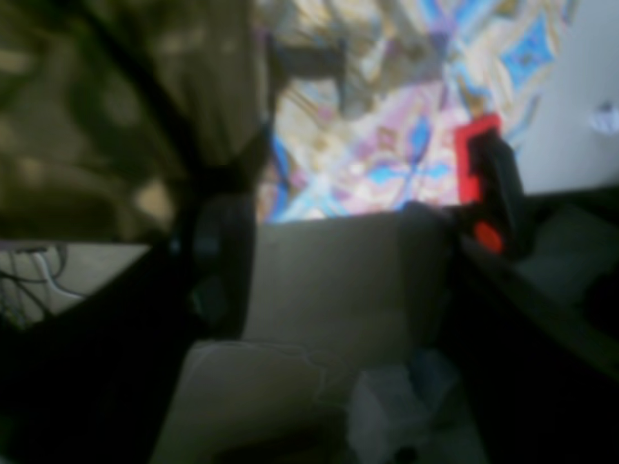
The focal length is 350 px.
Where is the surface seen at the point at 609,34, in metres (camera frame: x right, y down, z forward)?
(0.184, -0.122, 0.210)

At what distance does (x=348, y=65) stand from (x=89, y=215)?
0.140 m

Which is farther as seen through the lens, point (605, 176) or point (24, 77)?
point (605, 176)

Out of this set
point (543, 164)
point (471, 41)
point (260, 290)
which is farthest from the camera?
point (260, 290)

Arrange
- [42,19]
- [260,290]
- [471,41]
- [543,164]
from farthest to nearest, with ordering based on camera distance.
1. [260,290]
2. [543,164]
3. [471,41]
4. [42,19]

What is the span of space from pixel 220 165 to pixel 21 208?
0.281ft

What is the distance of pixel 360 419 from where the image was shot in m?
1.508

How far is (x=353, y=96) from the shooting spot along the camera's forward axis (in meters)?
0.177

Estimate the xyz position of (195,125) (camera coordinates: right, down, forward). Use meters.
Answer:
(-0.051, -0.048, 0.159)

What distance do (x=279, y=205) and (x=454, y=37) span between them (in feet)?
0.413

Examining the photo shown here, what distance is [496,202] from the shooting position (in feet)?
0.687

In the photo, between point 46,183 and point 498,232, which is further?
point 498,232

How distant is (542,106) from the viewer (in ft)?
0.732

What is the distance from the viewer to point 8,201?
15.0 centimetres

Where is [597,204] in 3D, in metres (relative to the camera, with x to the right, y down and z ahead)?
(0.255, -0.024, 0.304)

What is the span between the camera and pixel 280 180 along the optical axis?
19.0cm

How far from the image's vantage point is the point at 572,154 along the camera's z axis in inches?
10.30

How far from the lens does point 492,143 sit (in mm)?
201

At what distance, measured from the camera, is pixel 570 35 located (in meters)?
0.201

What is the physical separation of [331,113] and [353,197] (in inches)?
2.15

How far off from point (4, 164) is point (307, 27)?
0.445 ft

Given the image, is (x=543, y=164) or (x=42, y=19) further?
(x=543, y=164)

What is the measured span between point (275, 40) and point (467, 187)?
5.97 inches
